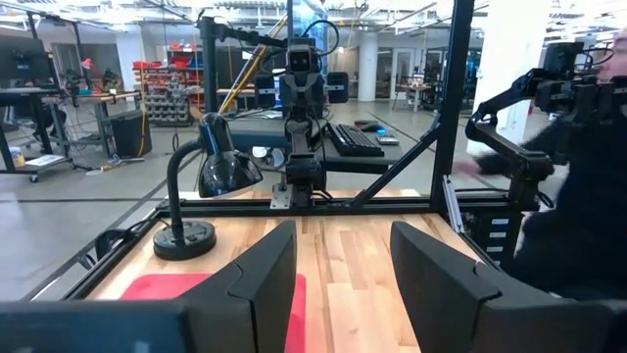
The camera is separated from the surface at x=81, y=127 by 381.5 centimeters.
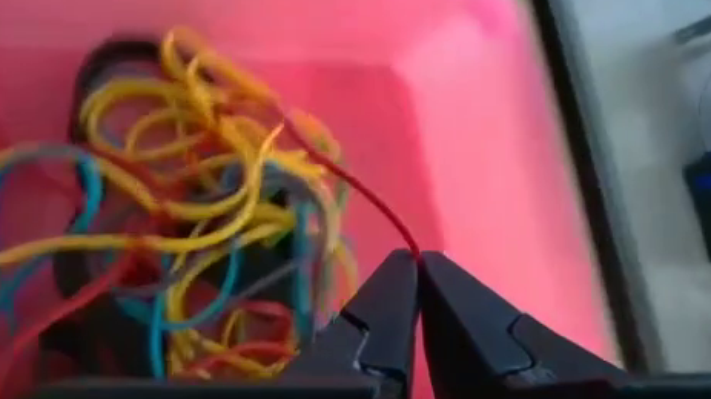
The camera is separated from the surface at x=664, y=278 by 195.3 centimeters.
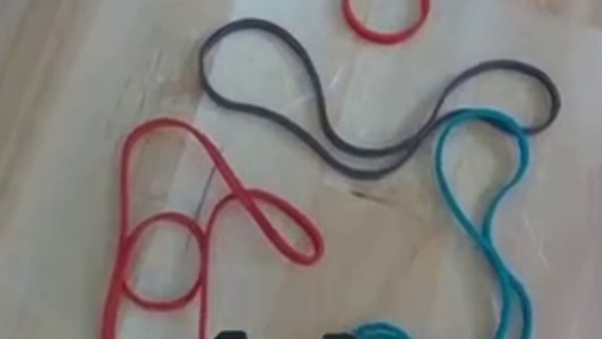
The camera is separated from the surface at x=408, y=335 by 21.5 centimeters.
